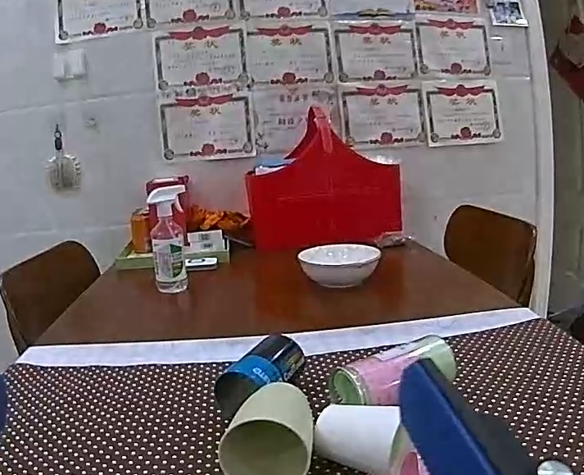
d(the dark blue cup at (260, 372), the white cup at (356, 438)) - 15 cm
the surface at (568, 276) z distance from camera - 248 cm
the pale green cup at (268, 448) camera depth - 44 cm
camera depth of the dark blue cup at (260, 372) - 53 cm
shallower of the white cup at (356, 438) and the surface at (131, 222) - The white cup at (356, 438)
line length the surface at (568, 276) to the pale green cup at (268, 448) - 256 cm
